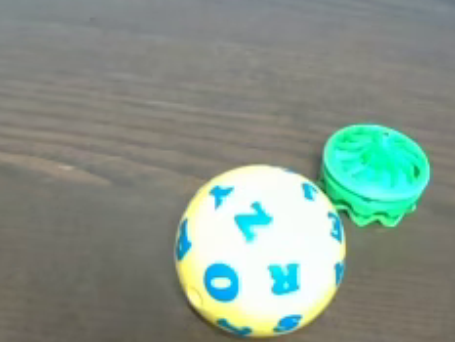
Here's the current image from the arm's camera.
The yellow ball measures 6.2 cm across.
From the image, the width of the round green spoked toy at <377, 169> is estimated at 5.1 cm.
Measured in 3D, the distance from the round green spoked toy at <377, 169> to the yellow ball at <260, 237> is 11.2 cm.
